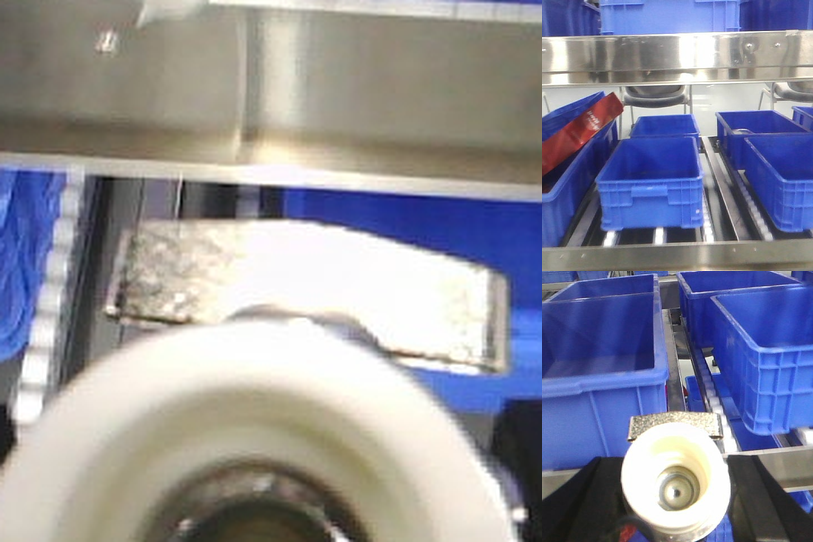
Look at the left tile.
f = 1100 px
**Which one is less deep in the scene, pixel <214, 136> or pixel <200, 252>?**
Pixel <200, 252>

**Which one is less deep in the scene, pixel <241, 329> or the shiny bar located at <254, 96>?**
Pixel <241, 329>

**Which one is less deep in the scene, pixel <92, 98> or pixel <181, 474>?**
Pixel <181, 474>

